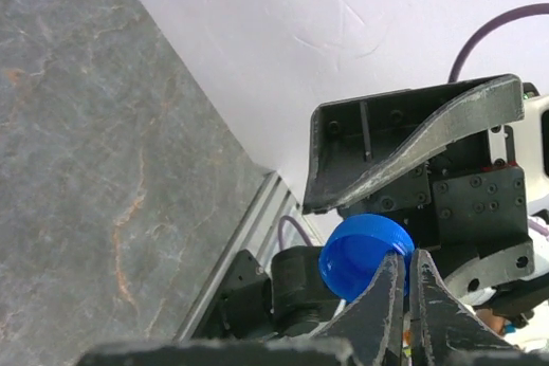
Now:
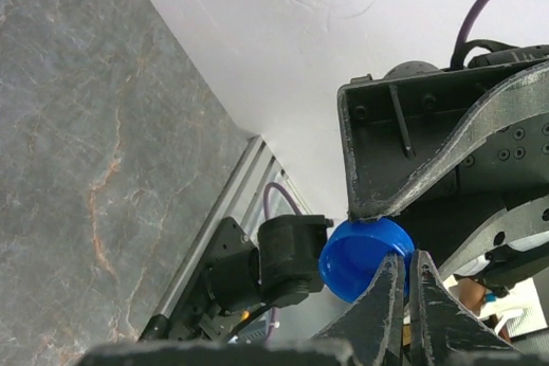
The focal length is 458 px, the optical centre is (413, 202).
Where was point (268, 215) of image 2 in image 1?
[282, 247]
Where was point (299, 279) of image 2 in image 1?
[310, 309]
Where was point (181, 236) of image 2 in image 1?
[198, 268]
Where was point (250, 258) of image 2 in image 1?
[263, 289]
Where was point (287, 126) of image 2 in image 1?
[300, 161]
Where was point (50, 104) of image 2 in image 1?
[80, 147]
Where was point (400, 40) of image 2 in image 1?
[407, 77]
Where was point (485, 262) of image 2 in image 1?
[491, 292]
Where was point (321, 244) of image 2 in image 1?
hidden
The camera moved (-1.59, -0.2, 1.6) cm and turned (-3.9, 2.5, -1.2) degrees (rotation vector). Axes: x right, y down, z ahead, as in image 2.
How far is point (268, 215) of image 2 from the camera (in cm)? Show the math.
Match in image 1: (282, 247)
Lens distortion: small
Corrected for the turn = (282, 247) rotated by (3.9, -2.5, 1.2) degrees = (260, 213)
Shift in x = 260 - 268 = -8 px, too small to triangulate
Depth ≈ 68.0 cm
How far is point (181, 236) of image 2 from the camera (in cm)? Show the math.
Match in image 1: (198, 268)
Lens distortion: small
Corrected for the turn = (198, 268) rotated by (3.9, -2.5, 1.2) degrees = (174, 233)
Shift in x = 174 - 181 = -7 px, too small to triangulate
Depth ≈ 49.9 cm
